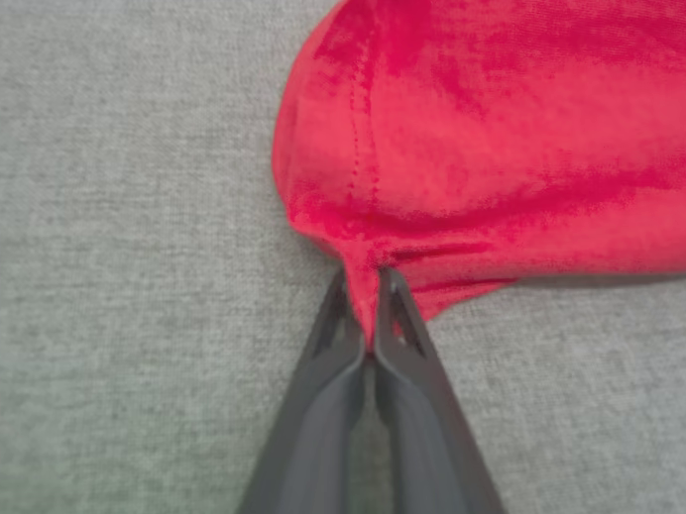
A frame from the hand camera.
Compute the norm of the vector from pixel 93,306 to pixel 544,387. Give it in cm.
Somewhere around 9.0 centimeters.
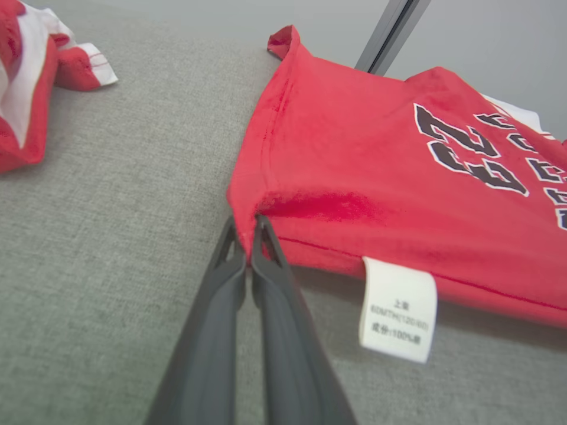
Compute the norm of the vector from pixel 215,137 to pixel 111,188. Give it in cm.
Somewhere around 6.9 centimeters.
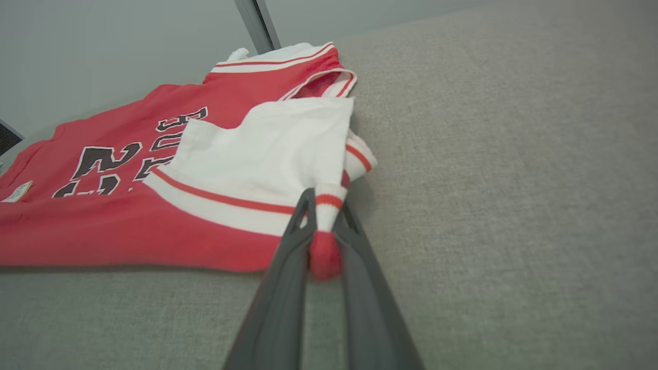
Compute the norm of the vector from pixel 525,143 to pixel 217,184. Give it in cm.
Somewhere around 18.0 centimeters.
